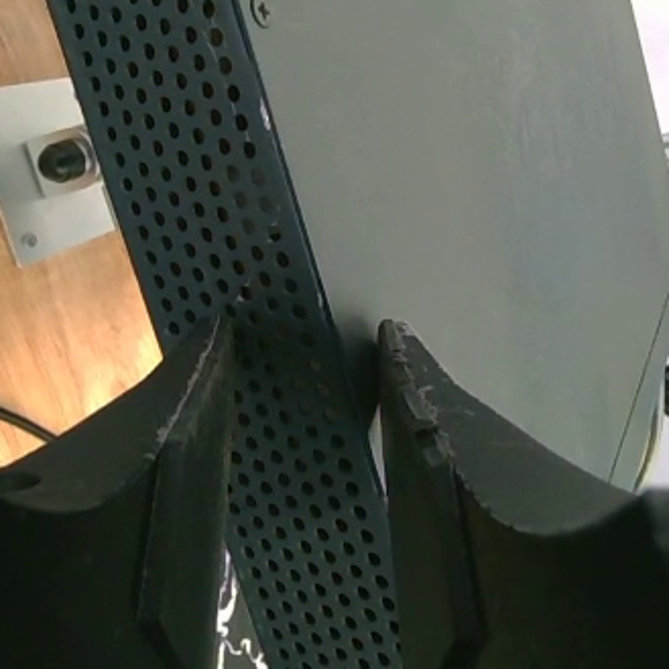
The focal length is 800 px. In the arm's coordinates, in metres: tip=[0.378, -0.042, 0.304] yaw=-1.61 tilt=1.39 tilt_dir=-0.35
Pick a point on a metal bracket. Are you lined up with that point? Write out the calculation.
Metal bracket: at (17, 120)
Where the gripper would land, going straight down: (310, 337)
Offset right in the picture ~ 0.132 m (measured parallel to the ground, though from here the point appears left of the landing spot)
Offset up in the picture ~ 0.181 m
Picture right, in the arm's axes = (cos(yaw), sin(yaw)) = (cos(-1.61), sin(-1.61)) = (-0.039, -0.999)
Picture up, in the arm's axes = (-sin(yaw), cos(yaw)) = (0.999, -0.039)
Move = offset right * picture right + offset up * picture up = 0.132 * (-0.039, -0.999) + 0.181 * (0.999, -0.039) = (0.176, -0.139) m
New position = tip + move = (0.378, -0.042) + (0.176, -0.139) = (0.554, -0.181) m
Length of the move = sqrt(0.176**2 + (-0.139)**2) = 0.224 m
Lined up (within 0.02 m)? 0.224 >= 0.02, so no
